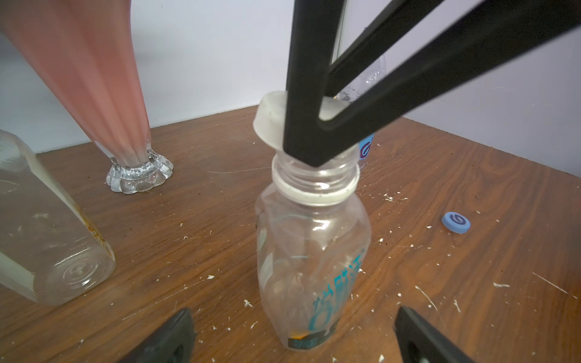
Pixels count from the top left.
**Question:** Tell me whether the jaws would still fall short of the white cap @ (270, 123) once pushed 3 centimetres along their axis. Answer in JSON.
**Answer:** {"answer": false}

